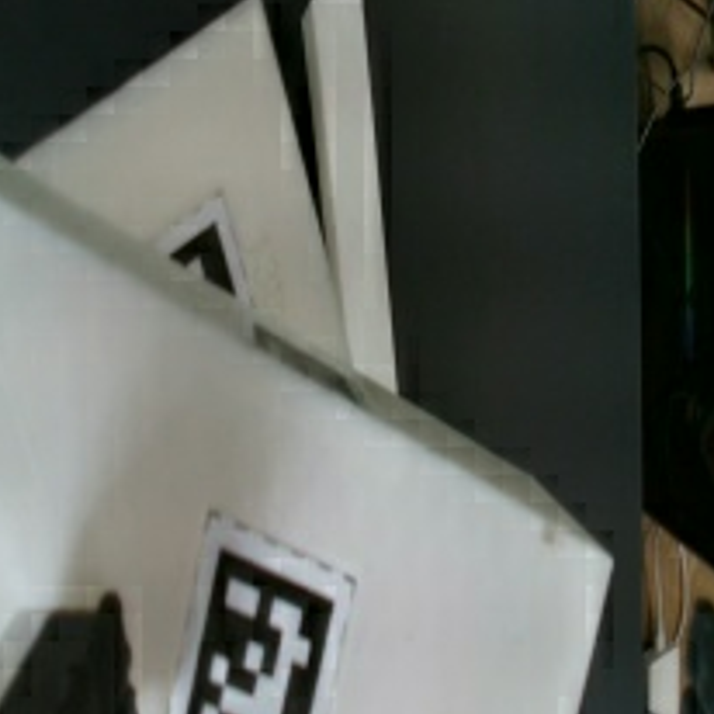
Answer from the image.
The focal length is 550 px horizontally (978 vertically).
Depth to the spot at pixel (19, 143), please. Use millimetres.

About 224 mm.

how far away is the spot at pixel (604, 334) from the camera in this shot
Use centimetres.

About 29.5 cm.

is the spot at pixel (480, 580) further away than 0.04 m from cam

Yes.

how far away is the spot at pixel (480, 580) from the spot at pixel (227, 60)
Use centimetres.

About 7.5 cm.

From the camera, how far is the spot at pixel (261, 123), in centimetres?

About 11.3 cm.

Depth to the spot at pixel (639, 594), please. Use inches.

About 12.5 in.

